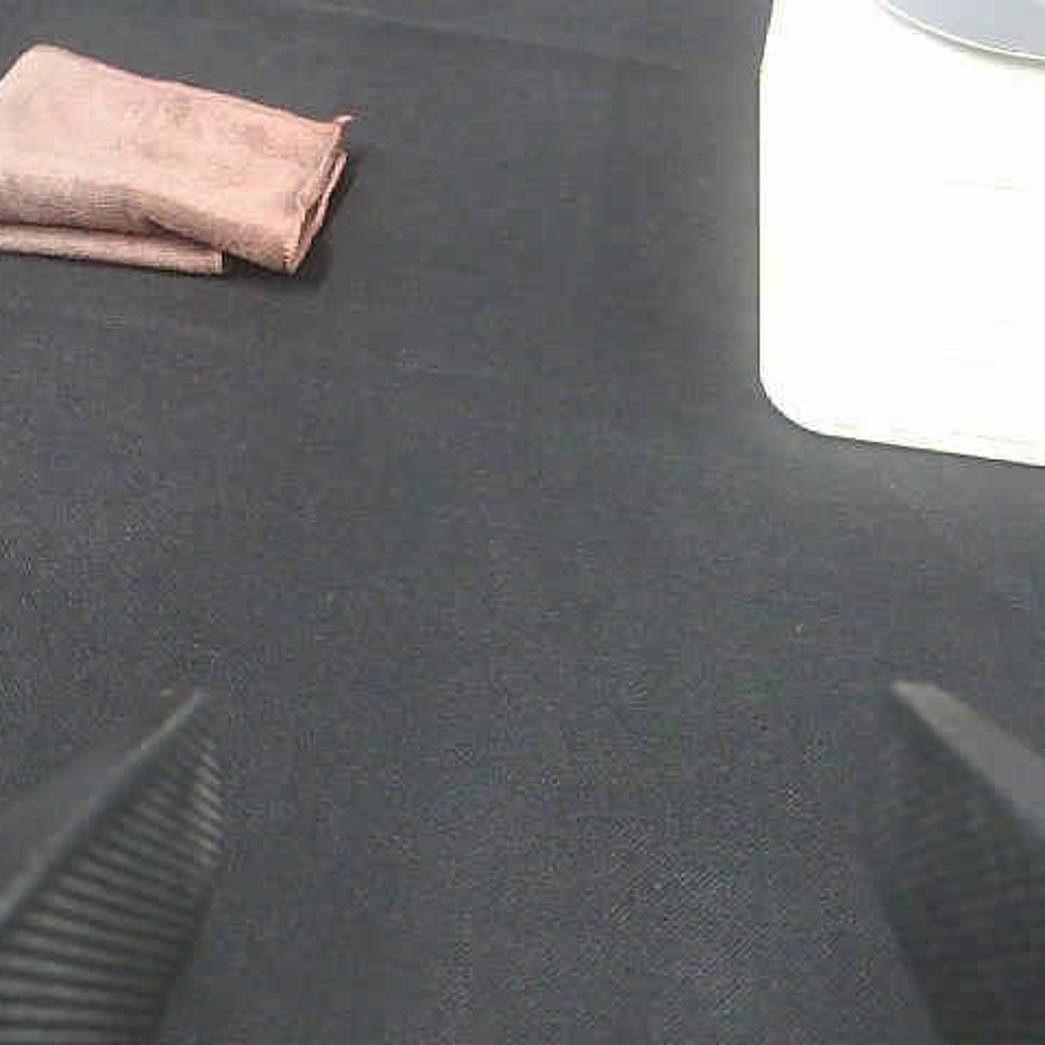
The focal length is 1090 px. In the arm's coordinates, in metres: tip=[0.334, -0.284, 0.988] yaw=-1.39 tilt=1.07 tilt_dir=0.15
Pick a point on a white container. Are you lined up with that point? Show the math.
White container: at (998, 238)
Spot straight below the gripper: below the picture
Offset right in the picture ~ 0.151 m
Offset up in the picture ~ 0.224 m
Picture right, in the arm's axes = (cos(yaw), sin(yaw)) = (cos(-1.39), sin(-1.39)) = (0.180, -0.984)
Picture up, in the arm's axes = (-sin(yaw), cos(yaw)) = (0.984, 0.180)
Move = offset right * picture right + offset up * picture up = 0.151 * (0.180, -0.984) + 0.224 * (0.984, 0.180) = (0.248, -0.108) m
New position = tip + move = (0.334, -0.284) + (0.248, -0.108) = (0.582, -0.392) m
Length of the move = sqrt(0.248**2 + (-0.108)**2) = 0.270 m
Lined up (within 0.02 m)? 0.270 >= 0.02, so no
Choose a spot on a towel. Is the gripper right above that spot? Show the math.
Towel: at (129, 164)
Spot straight below the gripper: below the picture
Offset right in the picture ~ -0.149 m
Offset up in the picture ~ 0.325 m
Picture right, in the arm's axes = (cos(yaw), sin(yaw)) = (cos(-1.39), sin(-1.39)) = (0.180, -0.984)
Picture up, in the arm's axes = (-sin(yaw), cos(yaw)) = (0.984, 0.180)
Move = offset right * picture right + offset up * picture up = -0.149 * (0.180, -0.984) + 0.325 * (0.984, 0.180) = (0.293, 0.205) m
New position = tip + move = (0.334, -0.284) + (0.293, 0.205) = (0.627, -0.079) m
Length of the move = sqrt(0.293**2 + 0.205**2) = 0.358 m
Lined up (within 0.02 m)? 0.358 >= 0.02, so no
